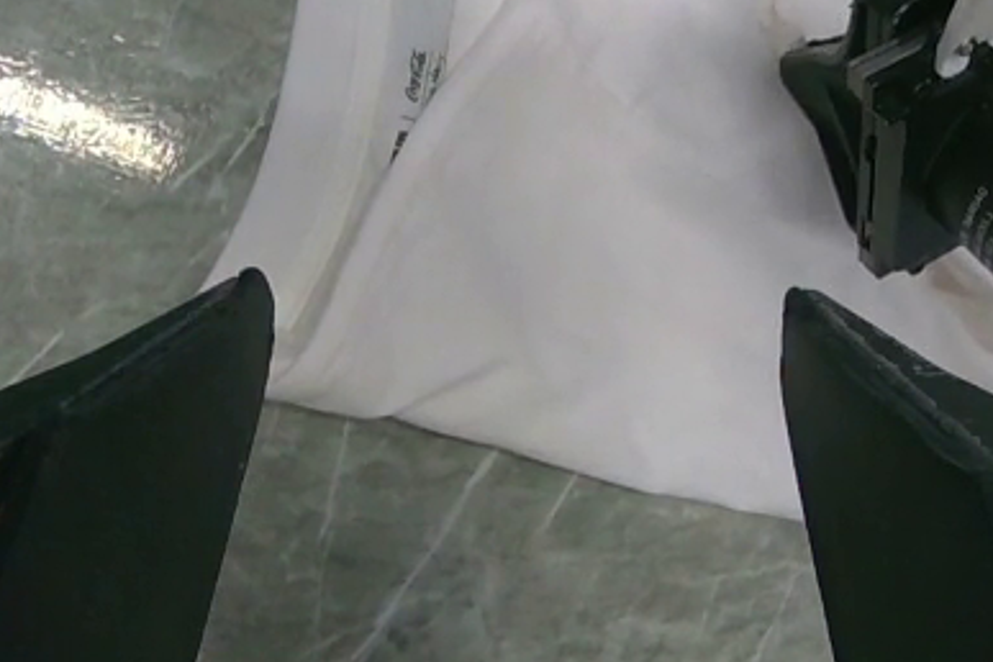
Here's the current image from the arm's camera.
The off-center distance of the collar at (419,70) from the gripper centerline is 4 centimeters left.
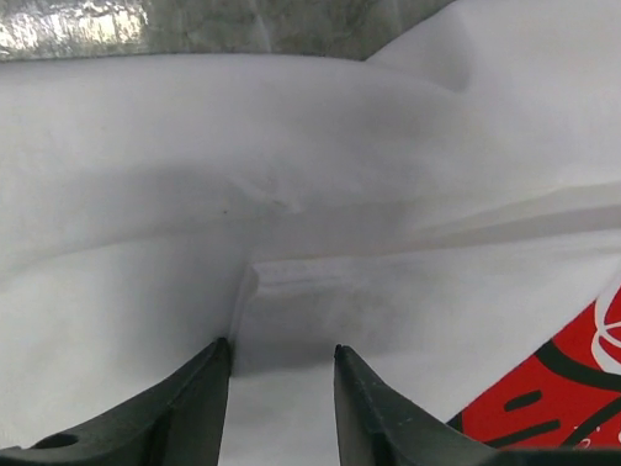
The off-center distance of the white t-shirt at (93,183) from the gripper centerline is 4 centimeters left.
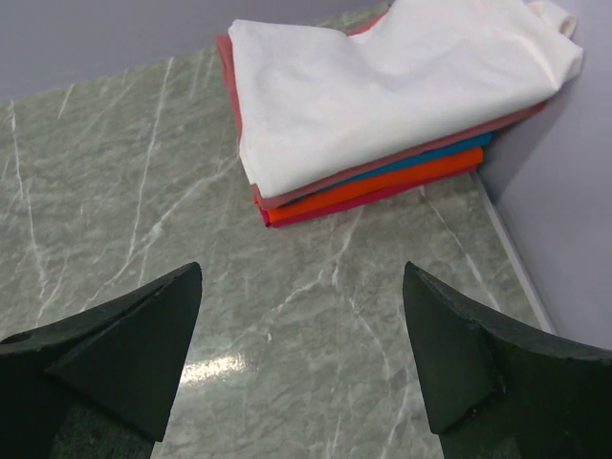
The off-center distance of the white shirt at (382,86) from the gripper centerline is 6 centimeters right.
